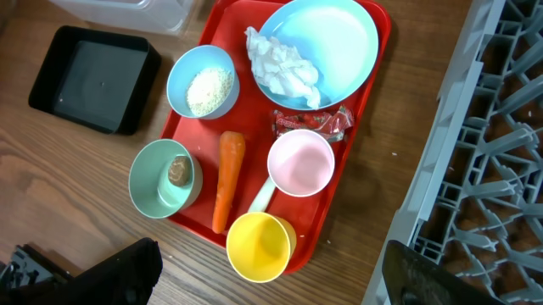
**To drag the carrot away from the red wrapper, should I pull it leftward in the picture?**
yes

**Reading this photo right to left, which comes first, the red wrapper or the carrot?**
the red wrapper

